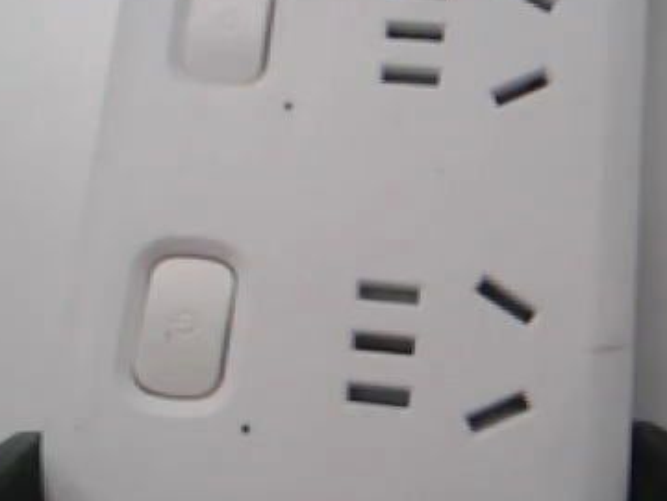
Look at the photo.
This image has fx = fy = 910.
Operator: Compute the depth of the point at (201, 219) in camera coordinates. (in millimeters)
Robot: I'd estimate 115 millimeters.
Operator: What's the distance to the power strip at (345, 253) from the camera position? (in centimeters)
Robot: About 11.2 centimeters.
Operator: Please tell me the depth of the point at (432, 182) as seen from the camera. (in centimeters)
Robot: I'd estimate 11.4 centimeters.
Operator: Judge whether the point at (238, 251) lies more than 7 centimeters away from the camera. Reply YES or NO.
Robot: YES
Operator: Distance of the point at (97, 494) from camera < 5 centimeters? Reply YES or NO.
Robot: NO
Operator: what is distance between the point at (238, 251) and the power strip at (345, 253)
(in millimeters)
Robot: Around 13 millimeters, point to point.
